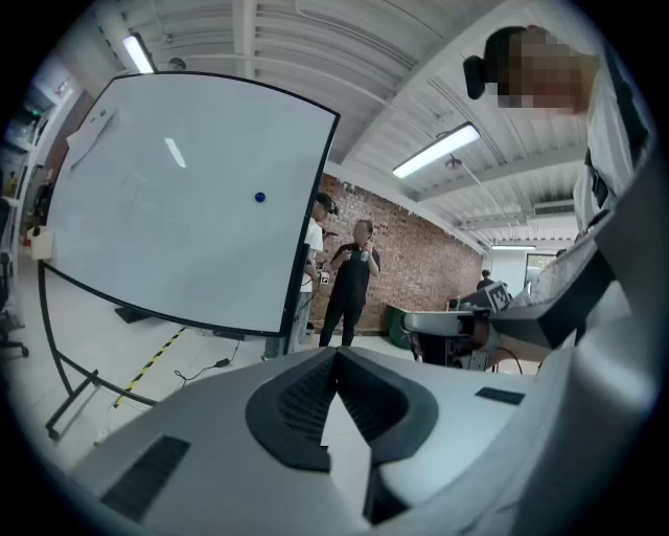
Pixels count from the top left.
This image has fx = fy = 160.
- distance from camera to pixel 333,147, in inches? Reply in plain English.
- Along the camera's viewing axis, pixel 333,147 is 95.0 in out.
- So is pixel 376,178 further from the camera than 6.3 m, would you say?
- Nope.
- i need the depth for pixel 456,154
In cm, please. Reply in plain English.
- Pixel 456,154 lies at roughly 159.9 cm from the camera.
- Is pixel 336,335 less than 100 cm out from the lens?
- Nope.
